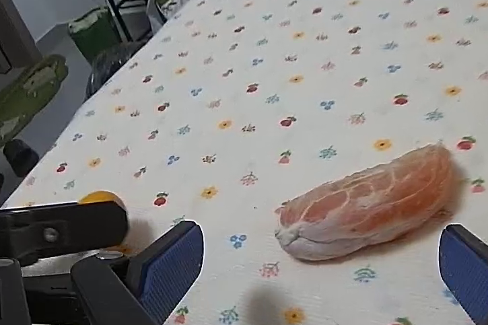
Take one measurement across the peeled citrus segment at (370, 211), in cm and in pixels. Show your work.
Physical span ~ 2.8 cm
Edge pixels: (356, 172), (382, 244)
Apparent span = sqrt((382 - 356)**2 + (244 - 172)**2) = 77 px
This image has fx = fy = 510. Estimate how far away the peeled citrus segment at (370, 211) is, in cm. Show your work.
Depth = focal length * physical span / apparent span = 510 * 2.8 / 77 = 18.5 cm
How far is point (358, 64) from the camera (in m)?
0.28
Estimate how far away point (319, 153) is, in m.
0.23
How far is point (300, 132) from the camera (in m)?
0.25
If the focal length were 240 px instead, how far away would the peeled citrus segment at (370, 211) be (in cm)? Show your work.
Depth = focal length * physical span / apparent span = 240 * 2.8 / 77 = 8.7 cm
